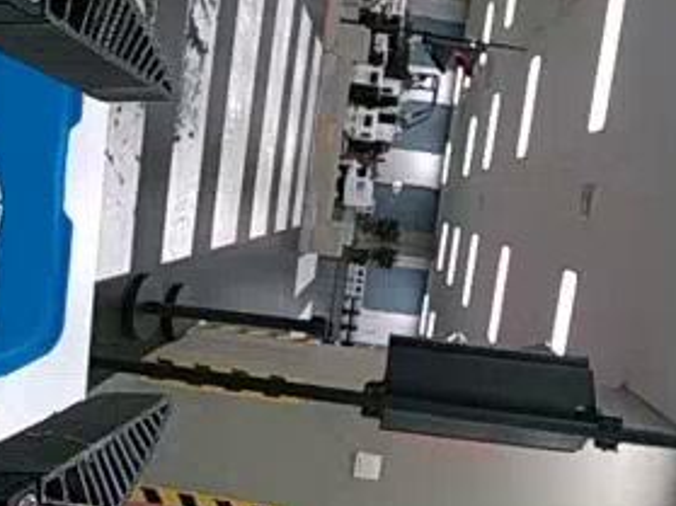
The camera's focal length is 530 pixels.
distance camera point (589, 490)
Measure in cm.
243.6 cm or so.

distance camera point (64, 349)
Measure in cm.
62.6 cm or so.

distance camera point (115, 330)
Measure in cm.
235.4 cm or so.

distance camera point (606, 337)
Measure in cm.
352.3 cm or so.

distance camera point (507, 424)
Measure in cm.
170.1 cm or so.

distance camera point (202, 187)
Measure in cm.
315.5 cm or so.

